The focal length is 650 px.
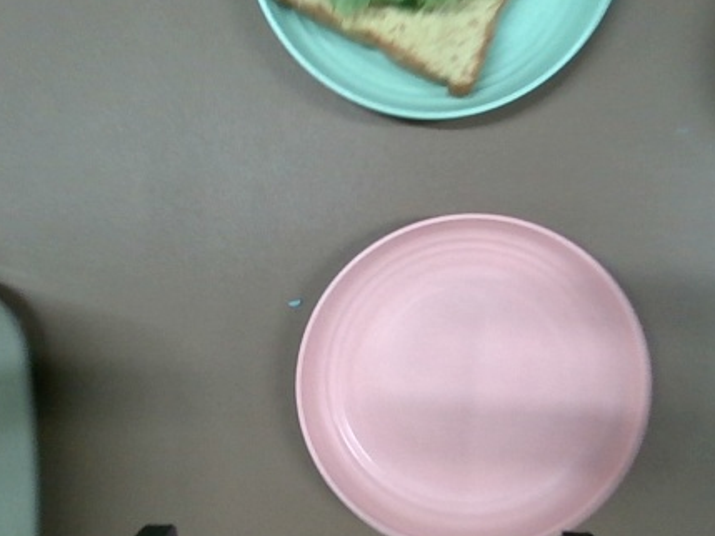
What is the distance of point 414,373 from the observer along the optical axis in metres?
0.383

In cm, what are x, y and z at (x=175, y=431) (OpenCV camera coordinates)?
(-11.2, 10.2, 40.2)

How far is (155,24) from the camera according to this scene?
387 millimetres

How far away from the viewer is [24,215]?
1.321 ft

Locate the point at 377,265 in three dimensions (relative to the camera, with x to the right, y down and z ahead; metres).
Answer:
(0.012, -0.001, 0.369)

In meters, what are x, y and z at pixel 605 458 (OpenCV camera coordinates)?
(0.148, 0.113, 0.365)

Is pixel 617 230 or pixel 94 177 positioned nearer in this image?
pixel 617 230

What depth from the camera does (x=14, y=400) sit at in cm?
37.6

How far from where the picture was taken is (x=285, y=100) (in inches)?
15.01

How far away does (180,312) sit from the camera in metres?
0.397

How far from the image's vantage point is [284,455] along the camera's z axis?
1.298ft

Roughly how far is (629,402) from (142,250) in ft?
0.985

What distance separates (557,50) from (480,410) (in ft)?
0.680

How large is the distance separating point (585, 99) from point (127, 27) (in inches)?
10.34

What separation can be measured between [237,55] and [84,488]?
281 millimetres

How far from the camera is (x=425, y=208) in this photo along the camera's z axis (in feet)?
1.237

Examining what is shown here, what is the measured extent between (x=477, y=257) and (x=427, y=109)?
8.7 centimetres

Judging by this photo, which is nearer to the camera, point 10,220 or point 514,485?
point 514,485

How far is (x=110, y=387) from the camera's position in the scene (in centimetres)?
40.4

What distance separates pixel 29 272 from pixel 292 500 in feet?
0.693
